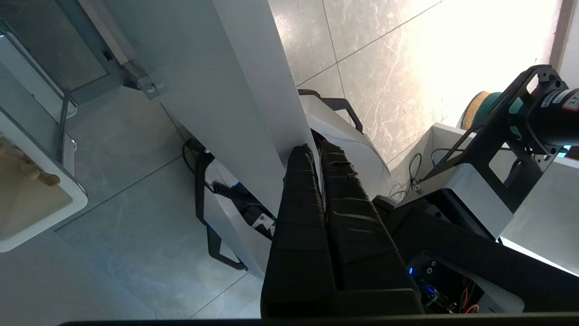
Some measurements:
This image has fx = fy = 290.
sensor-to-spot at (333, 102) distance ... 82.1 cm
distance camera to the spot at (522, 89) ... 45.9 cm
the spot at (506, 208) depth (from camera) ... 45.8 cm
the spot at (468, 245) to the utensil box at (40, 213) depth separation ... 8.6 cm
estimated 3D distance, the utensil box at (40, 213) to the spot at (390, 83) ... 120.3 cm
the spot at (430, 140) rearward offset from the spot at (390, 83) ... 23.9 cm
